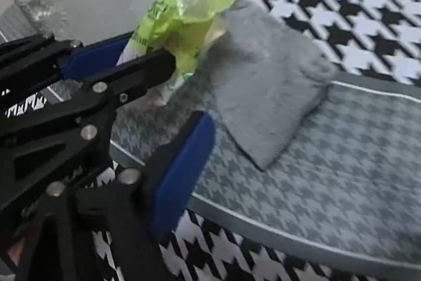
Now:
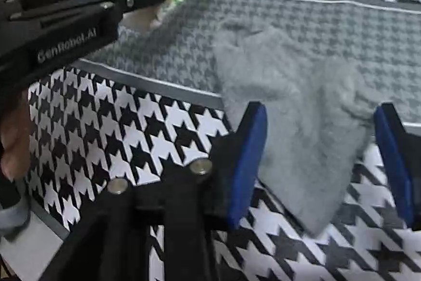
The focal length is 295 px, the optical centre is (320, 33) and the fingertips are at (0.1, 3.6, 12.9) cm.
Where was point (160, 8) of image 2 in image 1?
[164, 87]
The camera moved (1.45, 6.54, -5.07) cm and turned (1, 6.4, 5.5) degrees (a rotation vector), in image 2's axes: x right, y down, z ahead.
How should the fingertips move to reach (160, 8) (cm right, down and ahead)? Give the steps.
Same point in image 1: (164, 87)
Lens distortion: too large to triangulate
Depth by eye ≈ 18.0 cm
Right of the camera ≈ -10.9 cm
Down from the camera ≈ -1.7 cm
Offset = (right, down, depth) − fingertips = (-10.9, -1.7, 18.0) − (0.1, 3.6, 12.9) = (-11.0, -5.3, 5.1) cm
Would the fingertips close on that exact spot? no
